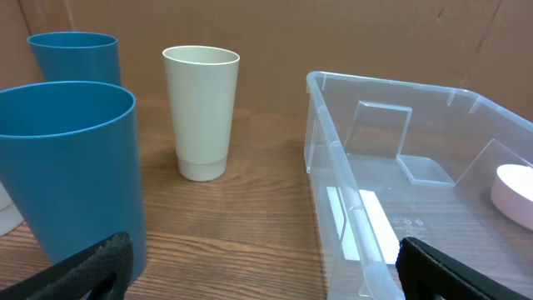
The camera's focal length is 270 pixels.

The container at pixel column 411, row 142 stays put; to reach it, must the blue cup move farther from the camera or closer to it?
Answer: farther
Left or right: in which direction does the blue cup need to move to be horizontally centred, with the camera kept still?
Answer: right
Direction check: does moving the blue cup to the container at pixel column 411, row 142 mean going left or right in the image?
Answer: right
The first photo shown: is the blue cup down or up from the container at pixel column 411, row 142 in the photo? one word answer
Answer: up
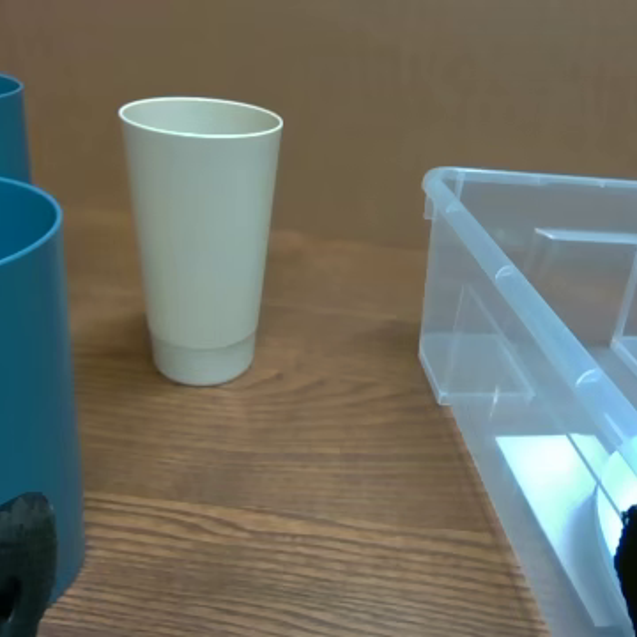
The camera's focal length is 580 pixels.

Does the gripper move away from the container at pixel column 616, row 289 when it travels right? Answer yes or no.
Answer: no
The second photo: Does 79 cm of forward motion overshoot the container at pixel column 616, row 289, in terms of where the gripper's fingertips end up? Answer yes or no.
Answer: yes
